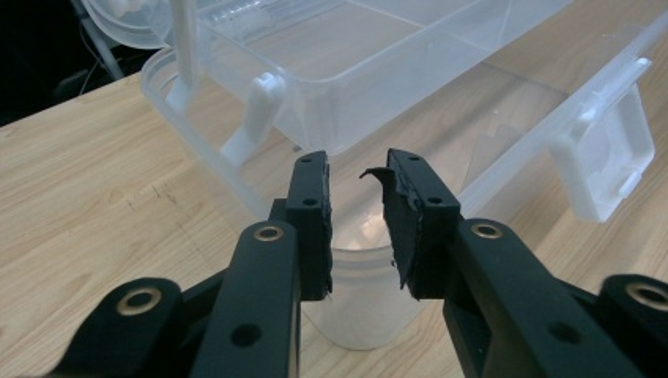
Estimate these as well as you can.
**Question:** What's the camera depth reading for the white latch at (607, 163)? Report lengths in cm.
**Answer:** roughly 17.2cm

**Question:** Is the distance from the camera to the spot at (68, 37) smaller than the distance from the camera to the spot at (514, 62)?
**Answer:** no

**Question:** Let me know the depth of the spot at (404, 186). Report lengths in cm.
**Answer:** roughly 9.7cm

